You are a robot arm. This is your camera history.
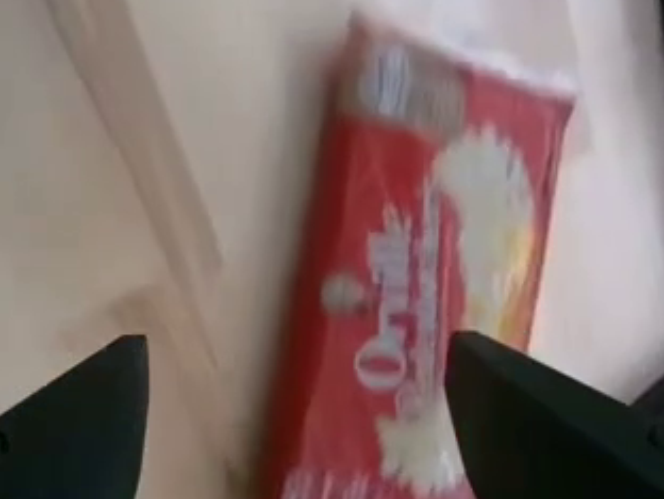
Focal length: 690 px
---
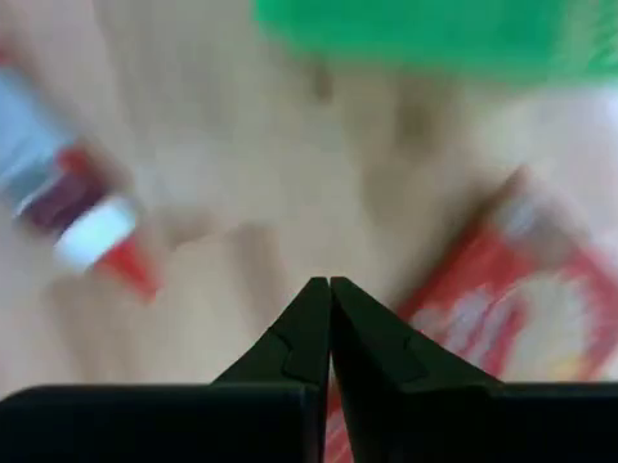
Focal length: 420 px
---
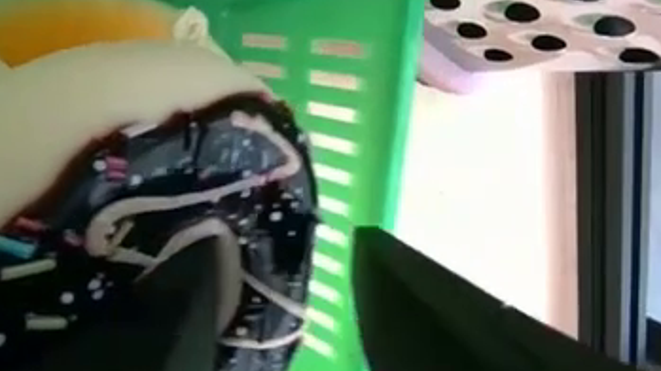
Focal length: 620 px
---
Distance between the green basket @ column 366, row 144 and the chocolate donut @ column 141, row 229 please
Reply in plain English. Around 3 inches.
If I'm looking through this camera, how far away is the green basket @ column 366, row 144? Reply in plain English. Roughly 6 inches from the viewpoint.
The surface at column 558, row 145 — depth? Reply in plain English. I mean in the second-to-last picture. 8 inches from the camera.
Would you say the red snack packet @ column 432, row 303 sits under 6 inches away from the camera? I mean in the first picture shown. No
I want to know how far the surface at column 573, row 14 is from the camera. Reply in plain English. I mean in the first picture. Around 11 inches.
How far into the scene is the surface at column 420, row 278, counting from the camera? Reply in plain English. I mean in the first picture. I'd say 9 inches.
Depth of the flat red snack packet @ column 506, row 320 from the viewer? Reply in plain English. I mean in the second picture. 8 inches.
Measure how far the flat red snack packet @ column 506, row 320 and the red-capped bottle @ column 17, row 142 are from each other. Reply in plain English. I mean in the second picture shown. Somewhere around 8 inches.
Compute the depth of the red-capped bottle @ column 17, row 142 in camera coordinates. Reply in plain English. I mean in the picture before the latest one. Roughly 6 inches.
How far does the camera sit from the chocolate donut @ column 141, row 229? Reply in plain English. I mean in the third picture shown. It's roughly 3 inches from the lens.
